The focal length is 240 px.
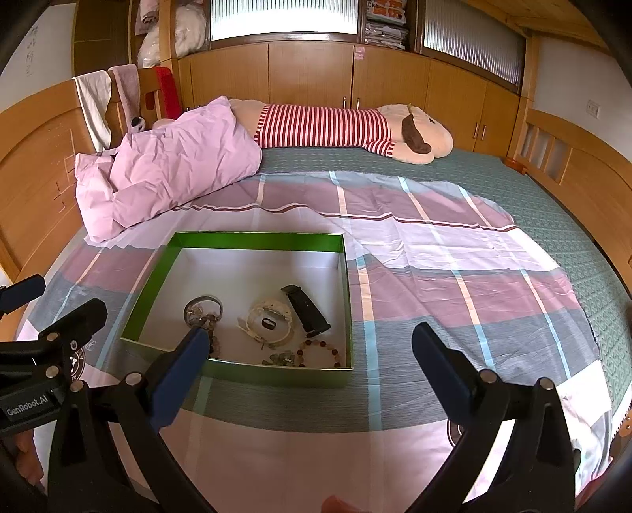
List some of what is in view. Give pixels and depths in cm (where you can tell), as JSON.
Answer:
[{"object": "black watch strap", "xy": [306, 310], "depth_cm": 30.3}, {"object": "plaid bedsheet", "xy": [435, 253], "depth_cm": 43.7}, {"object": "beaded bracelet", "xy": [320, 347]}, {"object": "shallow green-walled cardboard box", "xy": [253, 239], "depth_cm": 36.3}]

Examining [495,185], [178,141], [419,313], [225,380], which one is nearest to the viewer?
[225,380]

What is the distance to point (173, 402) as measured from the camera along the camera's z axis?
66 mm

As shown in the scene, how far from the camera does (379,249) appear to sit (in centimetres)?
43.9

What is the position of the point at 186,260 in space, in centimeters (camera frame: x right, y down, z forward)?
(-22.0, 0.6, 38.6)

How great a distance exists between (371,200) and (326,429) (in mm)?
499

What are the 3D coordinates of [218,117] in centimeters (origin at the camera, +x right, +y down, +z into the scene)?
(-27.3, -40.9, 58.9)

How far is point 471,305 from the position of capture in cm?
34.2

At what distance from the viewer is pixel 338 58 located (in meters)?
0.81

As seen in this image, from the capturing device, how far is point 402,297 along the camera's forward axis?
34.3 centimetres

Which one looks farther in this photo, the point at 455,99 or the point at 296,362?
the point at 455,99

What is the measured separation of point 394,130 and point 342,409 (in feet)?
3.00

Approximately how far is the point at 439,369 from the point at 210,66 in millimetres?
1287

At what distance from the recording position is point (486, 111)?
0.91 meters

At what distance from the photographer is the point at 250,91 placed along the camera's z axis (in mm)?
912

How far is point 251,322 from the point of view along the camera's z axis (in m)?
0.32

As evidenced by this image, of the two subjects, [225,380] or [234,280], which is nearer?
[225,380]

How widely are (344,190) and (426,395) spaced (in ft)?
1.65
